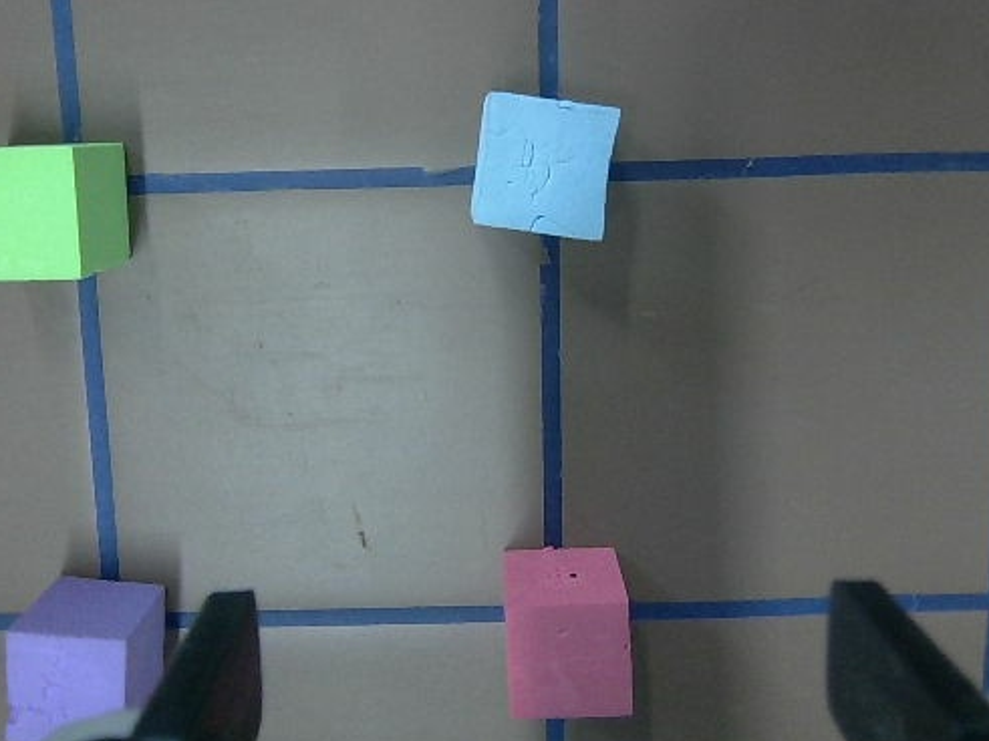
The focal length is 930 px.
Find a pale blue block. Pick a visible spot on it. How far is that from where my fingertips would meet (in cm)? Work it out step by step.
Where the fingertips would meet: at (537, 606), depth ≈ 16.0 cm
Pale blue block: at (542, 147), depth ≈ 41.2 cm
Forward = object depth − fingertip depth = 41.2 − 16.0 = 25.2 cm
Right of the fingertips ≈ 2.2 cm
Down from the fingertips ≈ -11.2 cm
Total distance = √(forward² + right² + down²) = √(25.2² + 2.2² + (-11.2)²) = 27.7 cm
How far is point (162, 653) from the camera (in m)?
0.502
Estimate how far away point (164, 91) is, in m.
0.469
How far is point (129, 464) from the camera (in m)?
0.498
